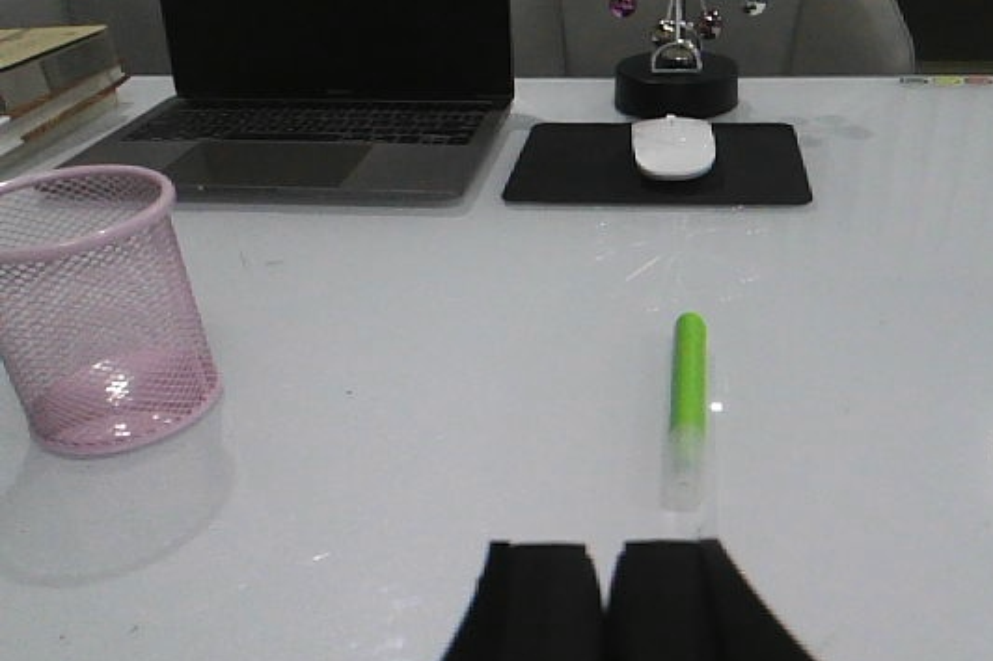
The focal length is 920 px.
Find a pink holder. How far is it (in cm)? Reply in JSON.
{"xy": [105, 352], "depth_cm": 37.7}
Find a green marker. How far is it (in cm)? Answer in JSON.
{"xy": [690, 365], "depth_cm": 42.0}
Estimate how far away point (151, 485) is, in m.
0.379
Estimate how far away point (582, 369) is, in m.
0.443
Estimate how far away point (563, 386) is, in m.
0.431
